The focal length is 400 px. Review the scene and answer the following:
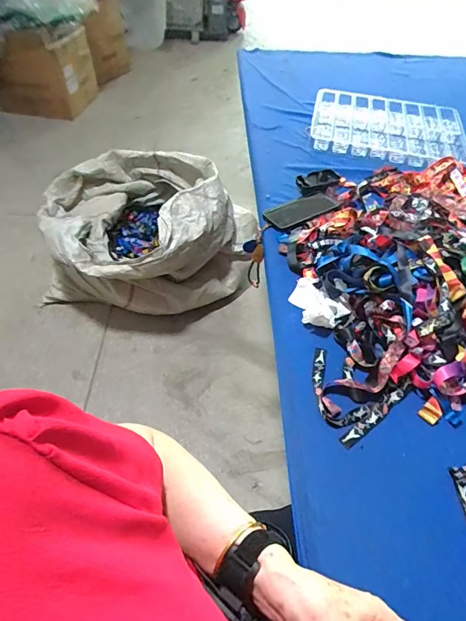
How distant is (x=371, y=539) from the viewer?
50.6 cm

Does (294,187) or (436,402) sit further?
(294,187)

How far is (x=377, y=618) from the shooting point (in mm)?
338

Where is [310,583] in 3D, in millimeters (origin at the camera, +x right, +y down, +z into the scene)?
(67, 239, 349)

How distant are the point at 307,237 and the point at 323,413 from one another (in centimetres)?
37.5

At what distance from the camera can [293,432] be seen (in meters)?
0.59

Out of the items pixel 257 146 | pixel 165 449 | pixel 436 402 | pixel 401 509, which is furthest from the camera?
pixel 257 146

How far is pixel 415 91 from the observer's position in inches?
59.91

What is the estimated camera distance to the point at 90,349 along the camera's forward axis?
4.891ft

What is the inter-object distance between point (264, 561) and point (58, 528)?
0.21 metres

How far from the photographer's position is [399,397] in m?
0.61

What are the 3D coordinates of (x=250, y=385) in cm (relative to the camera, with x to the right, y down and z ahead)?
(6.2, 27.2, 144.5)

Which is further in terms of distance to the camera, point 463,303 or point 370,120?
point 370,120

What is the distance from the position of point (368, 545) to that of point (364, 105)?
128.0 cm

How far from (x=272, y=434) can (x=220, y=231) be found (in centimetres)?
73.3

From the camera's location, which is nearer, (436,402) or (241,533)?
(241,533)

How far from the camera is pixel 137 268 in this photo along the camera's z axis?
1239 mm

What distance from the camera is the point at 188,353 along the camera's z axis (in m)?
1.50

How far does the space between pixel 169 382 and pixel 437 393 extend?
95.3 centimetres

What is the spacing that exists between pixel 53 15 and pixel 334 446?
2561mm

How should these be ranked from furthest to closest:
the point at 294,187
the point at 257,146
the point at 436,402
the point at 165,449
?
the point at 257,146, the point at 294,187, the point at 436,402, the point at 165,449

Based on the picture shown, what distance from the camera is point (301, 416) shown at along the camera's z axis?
0.60m

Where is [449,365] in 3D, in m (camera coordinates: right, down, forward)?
(0.323, 0.081, 0.594)
